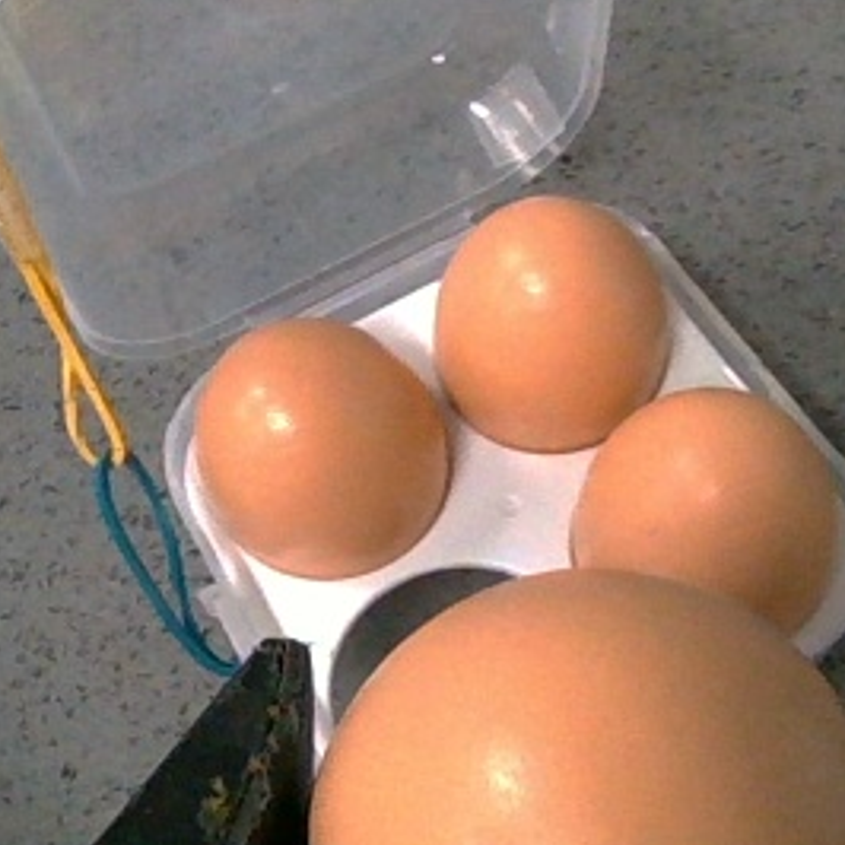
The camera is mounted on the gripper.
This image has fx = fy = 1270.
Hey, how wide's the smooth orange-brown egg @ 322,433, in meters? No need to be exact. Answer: Close to 0.04 meters.
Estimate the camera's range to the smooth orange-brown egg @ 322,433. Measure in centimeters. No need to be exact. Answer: I'd say 20 centimeters.
